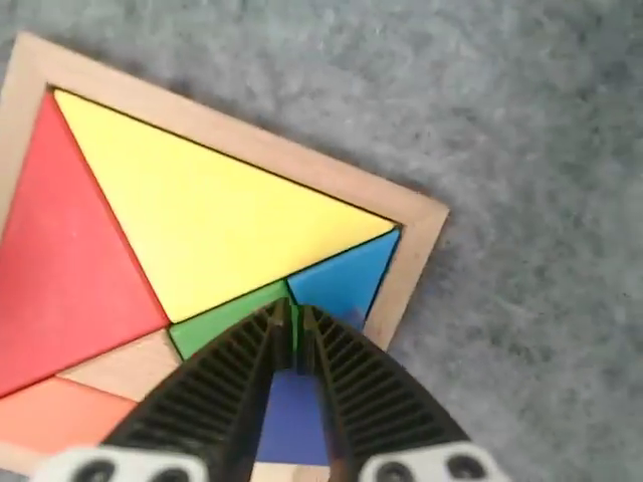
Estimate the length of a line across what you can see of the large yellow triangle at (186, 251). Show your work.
Actual span ≈ 4.8 cm
Opposite edges: (164, 308), (225, 156)
Span in pixels = √((225 - 164)² + (308 - 156)²) = 164 px
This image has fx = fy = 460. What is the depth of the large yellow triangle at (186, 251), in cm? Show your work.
Distance from the camera = focal length · actual span / span in pixels = 460 · 4.8 / 164 = 13.5 cm
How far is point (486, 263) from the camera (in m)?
0.14
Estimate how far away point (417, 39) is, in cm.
13.2
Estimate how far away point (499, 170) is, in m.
0.14
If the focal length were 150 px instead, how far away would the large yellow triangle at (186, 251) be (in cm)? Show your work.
Distance from the camera = focal length · actual span / span in pixels = 150 · 4.8 / 164 = 4.4 cm
